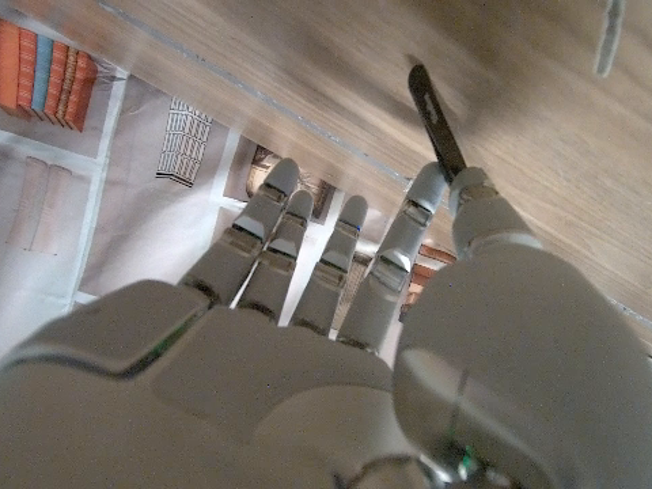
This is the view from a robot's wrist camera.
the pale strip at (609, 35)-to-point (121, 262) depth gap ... 44.6 cm
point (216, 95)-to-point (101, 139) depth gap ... 17.2 cm
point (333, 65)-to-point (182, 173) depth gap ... 35.9 cm
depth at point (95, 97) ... 48.8 cm
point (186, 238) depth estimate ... 51.5 cm
